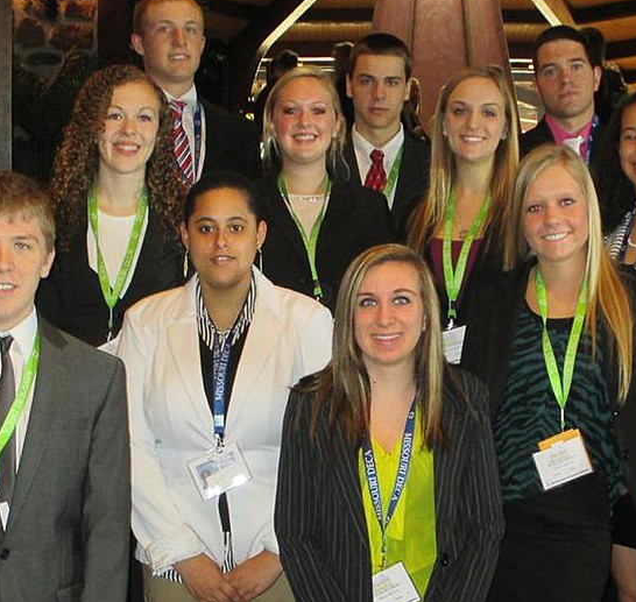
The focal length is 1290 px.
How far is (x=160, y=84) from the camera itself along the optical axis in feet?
12.7

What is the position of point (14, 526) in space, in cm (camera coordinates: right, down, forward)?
(-55, 41, 232)

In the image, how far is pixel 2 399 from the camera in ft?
7.83

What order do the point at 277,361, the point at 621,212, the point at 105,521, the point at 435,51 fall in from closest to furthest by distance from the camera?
1. the point at 105,521
2. the point at 277,361
3. the point at 621,212
4. the point at 435,51

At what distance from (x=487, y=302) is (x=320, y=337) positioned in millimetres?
383

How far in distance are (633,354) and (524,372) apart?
0.24 metres

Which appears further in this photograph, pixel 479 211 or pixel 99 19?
pixel 99 19

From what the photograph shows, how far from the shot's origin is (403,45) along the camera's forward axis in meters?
3.99

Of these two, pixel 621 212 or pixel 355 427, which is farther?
pixel 621 212

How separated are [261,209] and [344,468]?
2.28 ft

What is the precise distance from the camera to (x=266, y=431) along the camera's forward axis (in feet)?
9.22

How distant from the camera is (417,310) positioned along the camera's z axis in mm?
2685

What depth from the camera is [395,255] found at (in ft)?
8.91

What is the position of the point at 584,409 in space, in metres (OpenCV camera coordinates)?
(0.57, 0.23, 2.78)

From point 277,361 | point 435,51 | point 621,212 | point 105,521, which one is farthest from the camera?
point 435,51

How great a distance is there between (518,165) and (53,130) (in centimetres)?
331

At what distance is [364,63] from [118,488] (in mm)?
1887

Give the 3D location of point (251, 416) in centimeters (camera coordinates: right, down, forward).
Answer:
(-15, 25, 280)

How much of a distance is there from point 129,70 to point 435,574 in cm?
151

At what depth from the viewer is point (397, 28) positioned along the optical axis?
222 inches

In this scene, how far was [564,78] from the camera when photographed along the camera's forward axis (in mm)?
3823

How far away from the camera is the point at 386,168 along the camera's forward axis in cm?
389
